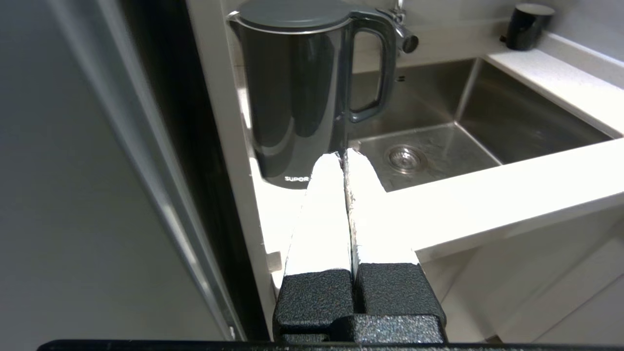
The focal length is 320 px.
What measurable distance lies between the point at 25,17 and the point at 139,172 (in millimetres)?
56

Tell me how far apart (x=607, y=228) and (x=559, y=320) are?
12.25 inches

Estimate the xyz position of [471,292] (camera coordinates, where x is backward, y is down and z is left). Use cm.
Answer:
(-61.7, 22.1, -30.9)

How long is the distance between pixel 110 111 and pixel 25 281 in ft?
0.298

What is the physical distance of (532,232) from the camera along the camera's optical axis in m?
0.518

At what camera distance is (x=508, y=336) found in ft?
2.993

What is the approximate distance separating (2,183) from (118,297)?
8.3cm

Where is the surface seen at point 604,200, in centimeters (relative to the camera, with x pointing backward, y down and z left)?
(-47.0, 3.1, -43.5)

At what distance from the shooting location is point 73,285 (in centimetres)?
14.4

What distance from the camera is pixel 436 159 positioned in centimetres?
85.2

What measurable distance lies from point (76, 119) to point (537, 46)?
1.064 meters

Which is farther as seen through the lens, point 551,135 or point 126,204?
point 551,135

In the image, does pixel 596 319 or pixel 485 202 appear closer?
pixel 485 202

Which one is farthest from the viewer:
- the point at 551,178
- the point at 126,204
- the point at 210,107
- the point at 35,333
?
the point at 551,178

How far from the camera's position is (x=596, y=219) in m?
0.577

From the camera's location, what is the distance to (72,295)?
148 mm

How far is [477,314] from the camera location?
729 millimetres

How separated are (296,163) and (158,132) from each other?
0.299 m

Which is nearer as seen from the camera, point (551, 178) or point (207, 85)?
point (207, 85)

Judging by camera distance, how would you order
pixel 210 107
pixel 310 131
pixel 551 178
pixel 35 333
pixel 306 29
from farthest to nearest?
pixel 551 178
pixel 310 131
pixel 306 29
pixel 210 107
pixel 35 333

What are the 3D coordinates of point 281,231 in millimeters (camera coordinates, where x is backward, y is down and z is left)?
(-406, 66, 41)

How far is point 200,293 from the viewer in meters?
0.187

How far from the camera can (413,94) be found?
853mm
